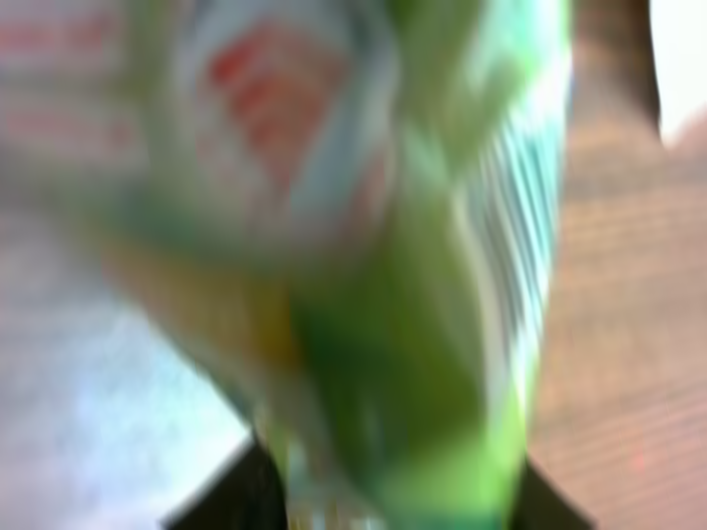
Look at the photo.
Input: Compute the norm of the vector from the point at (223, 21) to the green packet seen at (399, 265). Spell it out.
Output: seven centimetres
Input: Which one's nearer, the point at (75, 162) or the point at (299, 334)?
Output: the point at (75, 162)
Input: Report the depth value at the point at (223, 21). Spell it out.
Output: nine centimetres
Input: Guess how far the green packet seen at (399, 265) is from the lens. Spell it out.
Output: twelve centimetres
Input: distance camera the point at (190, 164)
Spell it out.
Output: ten centimetres
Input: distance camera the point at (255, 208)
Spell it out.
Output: eleven centimetres
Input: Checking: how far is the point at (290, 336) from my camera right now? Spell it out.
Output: twelve centimetres
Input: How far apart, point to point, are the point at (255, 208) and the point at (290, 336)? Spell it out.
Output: three centimetres
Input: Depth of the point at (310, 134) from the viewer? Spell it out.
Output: eleven centimetres
